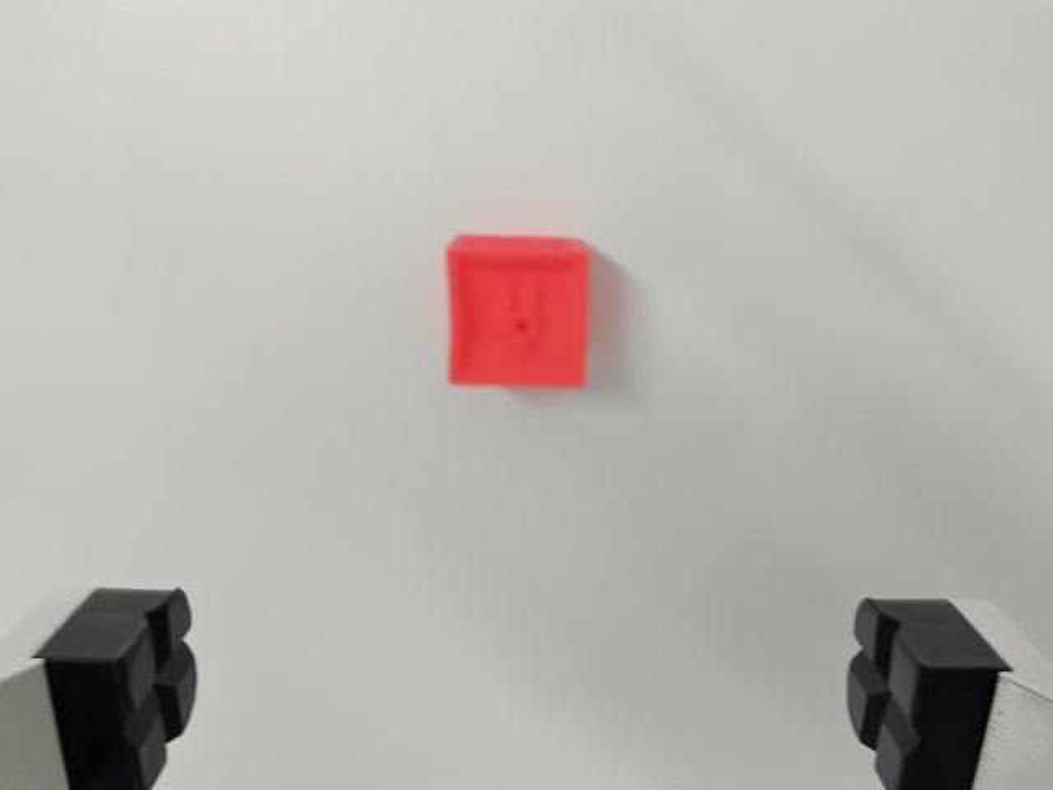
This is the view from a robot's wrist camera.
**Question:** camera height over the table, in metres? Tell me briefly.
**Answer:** The lens's height over the table is 0.360 meters.

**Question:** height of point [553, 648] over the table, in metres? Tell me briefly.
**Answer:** Relative to the table, the height of point [553, 648] is 0.000 meters.

